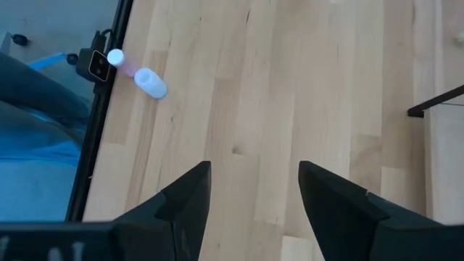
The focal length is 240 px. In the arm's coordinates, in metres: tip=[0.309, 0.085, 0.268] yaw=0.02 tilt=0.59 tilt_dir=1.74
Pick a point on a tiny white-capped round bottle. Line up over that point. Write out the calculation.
Tiny white-capped round bottle: at (147, 80)
Spot straight below the gripper: (255, 180)
Gap right in the image ≈ -0.163 m
Gap up in the image ≈ 0.149 m
Image right, in the arm's axes = (cos(yaw), sin(yaw)) = (cos(0.02), sin(0.02)) = (1.000, 0.020)
Image up, in the arm's axes = (-sin(yaw), cos(yaw)) = (-0.020, 1.000)
Move = gap right × image right + gap up × image up = -0.163 × (1.000, 0.020) + 0.149 × (-0.020, 1.000) = (-0.166, 0.146) m
Target = tip + move = (0.309, 0.085) + (-0.166, 0.146) = (0.143, 0.231) m
Distance to move = √((-0.166)² + 0.146²) = 0.221 m
Already lined up (within 0.02 m)? 0.221 ≥ 0.02, so no
